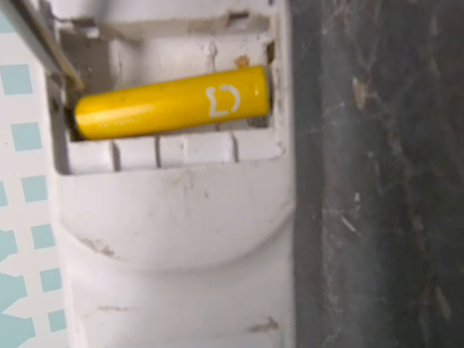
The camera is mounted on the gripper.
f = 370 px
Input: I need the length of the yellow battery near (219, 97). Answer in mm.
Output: 41 millimetres
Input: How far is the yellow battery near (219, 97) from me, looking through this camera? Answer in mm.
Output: 76 millimetres
